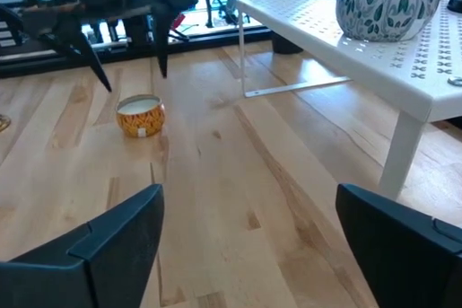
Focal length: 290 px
**Question:** What forward distance along the gripper's axis separates the fingertips from the patterned vase at pixel (384,13)? Tell me briefly.
**Answer:** Estimated 10.2 centimetres.

**Question:** gripper has to go left to reach the patterned vase at pixel (384,13)? (yes/no)
**Answer:** no

**Question:** Measure how far the patterned vase at pixel (384,13) sits above or below the gripper's centerline in the wrist view. Tell me briefly.
**Answer:** 7.3 centimetres up.

